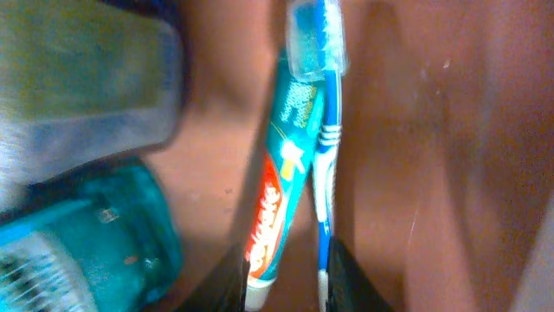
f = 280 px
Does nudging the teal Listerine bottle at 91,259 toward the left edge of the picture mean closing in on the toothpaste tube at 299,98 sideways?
No.
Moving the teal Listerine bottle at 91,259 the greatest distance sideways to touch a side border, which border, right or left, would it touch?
Right.
